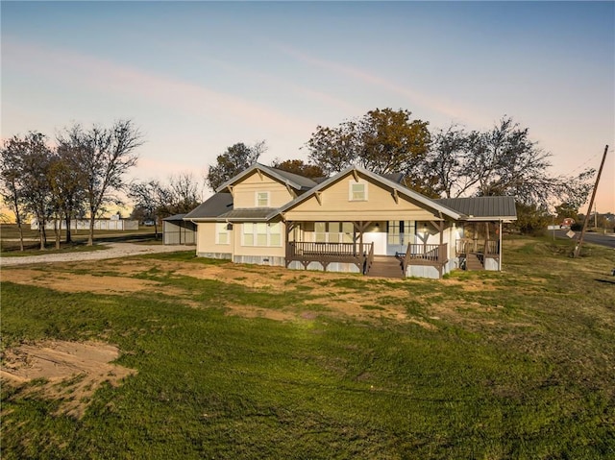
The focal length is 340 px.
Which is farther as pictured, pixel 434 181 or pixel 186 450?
pixel 434 181

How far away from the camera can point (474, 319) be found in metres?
9.58

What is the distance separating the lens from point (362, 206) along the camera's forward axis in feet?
60.9

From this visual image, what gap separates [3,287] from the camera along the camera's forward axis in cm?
1313

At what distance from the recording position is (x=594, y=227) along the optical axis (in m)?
71.2

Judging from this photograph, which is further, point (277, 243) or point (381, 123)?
point (381, 123)

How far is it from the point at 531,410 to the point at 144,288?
12767 mm

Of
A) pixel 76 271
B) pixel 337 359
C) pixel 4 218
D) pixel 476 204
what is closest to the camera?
pixel 337 359

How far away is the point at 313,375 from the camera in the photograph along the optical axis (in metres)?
5.98

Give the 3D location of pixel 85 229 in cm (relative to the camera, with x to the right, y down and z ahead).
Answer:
(-5106, -22, 7769)

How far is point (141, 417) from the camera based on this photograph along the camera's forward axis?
4.68 metres

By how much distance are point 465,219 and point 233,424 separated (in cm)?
1751

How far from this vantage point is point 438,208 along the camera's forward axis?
54.1 feet

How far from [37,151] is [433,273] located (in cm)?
3254

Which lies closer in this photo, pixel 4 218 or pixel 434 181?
pixel 4 218

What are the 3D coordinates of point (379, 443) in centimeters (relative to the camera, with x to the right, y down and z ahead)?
(88, 262, 415)

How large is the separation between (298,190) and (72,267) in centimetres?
1369

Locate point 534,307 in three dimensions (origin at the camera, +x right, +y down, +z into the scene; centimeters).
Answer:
(729, 250, 1085)

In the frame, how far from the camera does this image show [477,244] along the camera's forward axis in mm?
23016

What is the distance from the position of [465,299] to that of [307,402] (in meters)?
9.09

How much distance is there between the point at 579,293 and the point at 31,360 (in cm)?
1715

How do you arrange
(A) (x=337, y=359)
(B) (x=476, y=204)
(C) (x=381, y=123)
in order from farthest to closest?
1. (C) (x=381, y=123)
2. (B) (x=476, y=204)
3. (A) (x=337, y=359)

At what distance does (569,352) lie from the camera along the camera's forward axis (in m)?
7.10
